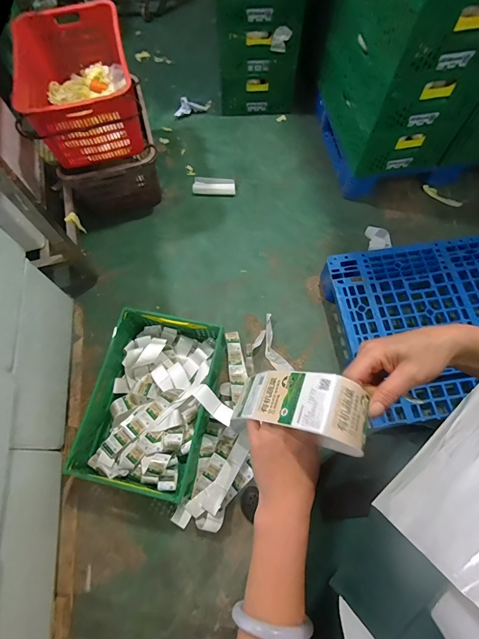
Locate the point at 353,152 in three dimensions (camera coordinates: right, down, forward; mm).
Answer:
(492, -720, 1436)

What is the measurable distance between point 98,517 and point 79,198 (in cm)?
133.3

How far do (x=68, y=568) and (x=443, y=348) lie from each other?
132.8 cm

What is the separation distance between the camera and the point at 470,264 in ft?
4.32

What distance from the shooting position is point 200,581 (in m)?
1.11

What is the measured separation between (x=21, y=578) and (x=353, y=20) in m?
2.23

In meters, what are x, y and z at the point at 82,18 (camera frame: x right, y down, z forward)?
(-0.658, -1.263, 1.385)

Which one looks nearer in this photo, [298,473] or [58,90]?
[298,473]

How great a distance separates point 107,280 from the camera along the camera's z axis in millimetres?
1467

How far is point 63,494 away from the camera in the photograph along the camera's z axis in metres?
1.13

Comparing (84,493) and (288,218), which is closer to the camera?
(84,493)

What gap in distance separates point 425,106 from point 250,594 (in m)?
1.54

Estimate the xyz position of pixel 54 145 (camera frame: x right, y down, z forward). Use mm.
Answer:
(-717, -674, 1274)

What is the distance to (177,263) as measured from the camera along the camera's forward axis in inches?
60.69

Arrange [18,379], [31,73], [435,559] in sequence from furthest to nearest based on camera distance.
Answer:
[31,73] → [18,379] → [435,559]

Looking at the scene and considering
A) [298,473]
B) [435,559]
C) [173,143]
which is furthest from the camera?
[173,143]

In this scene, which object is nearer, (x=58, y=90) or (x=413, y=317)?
(x=413, y=317)

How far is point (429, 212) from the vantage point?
161.6 cm

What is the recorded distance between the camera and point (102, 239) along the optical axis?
155.9cm

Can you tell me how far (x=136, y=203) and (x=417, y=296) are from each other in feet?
4.46

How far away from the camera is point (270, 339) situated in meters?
1.36

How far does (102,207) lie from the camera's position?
1.60 metres

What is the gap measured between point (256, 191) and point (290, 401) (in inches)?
59.76
